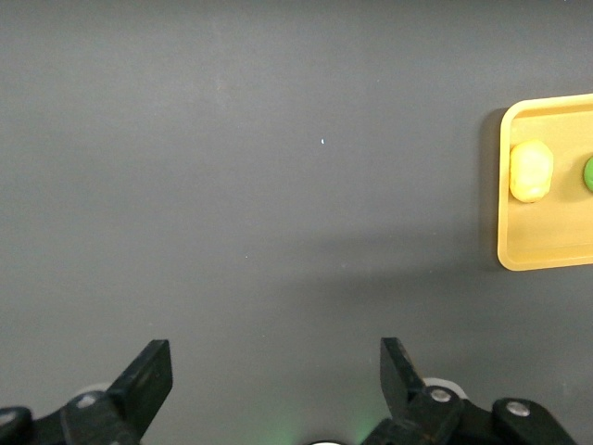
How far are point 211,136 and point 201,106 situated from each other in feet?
0.153

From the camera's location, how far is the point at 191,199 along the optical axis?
0.568 meters

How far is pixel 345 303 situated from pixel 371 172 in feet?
0.732

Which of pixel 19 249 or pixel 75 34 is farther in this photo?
pixel 19 249

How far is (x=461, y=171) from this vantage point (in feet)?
1.859

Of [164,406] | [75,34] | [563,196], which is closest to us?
[75,34]

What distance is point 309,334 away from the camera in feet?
2.043

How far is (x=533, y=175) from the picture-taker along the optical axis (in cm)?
52.9

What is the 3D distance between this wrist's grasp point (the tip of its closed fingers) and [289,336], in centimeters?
47.6

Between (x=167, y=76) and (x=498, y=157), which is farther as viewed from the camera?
(x=498, y=157)

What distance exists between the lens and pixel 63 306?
60.2cm

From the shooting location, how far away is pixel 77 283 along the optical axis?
59.4cm

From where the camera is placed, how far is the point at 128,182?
0.560 m

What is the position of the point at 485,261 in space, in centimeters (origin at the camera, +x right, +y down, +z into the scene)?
(31.2, 6.0, 60.1)

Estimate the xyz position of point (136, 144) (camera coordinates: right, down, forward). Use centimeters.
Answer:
(-24.9, -12.6, 54.8)

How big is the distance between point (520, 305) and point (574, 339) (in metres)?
0.128

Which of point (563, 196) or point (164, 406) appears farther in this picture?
point (164, 406)

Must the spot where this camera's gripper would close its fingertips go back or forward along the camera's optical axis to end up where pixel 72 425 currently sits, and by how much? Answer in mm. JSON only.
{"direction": "back", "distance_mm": 70}

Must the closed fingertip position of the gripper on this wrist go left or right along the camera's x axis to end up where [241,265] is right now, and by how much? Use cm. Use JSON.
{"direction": "left", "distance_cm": 8.5}

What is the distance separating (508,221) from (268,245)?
39.2 centimetres

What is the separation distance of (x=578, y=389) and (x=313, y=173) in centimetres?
63.1

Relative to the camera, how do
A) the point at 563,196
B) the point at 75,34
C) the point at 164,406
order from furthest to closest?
the point at 164,406 > the point at 563,196 > the point at 75,34

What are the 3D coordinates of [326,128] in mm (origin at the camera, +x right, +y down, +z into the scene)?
(42, -150, 548)

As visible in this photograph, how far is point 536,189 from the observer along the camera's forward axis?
0.534 meters

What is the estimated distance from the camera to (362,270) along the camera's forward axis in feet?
1.965

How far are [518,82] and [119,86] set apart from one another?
1.964ft

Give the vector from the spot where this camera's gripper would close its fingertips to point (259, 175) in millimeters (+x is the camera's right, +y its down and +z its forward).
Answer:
(-51, -142, 397)
